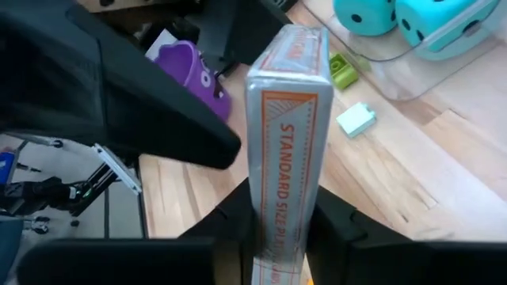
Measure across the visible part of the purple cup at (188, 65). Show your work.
True span ≈ 16.4 cm
Opposite edges: (164, 45), (230, 100)
Apparent span = √((230 − 164)² + (100 − 45)²) = 86 px
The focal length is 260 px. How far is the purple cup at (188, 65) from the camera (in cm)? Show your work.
Depth = focal length × true span / apparent span = 260 × 16.4 / 86 = 49.6 cm
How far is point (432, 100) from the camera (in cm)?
31.5
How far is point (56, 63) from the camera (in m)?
0.065
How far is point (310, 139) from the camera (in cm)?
6.3
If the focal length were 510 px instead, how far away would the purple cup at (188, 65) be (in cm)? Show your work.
Depth = focal length × true span / apparent span = 510 × 16.4 / 86 = 97.3 cm
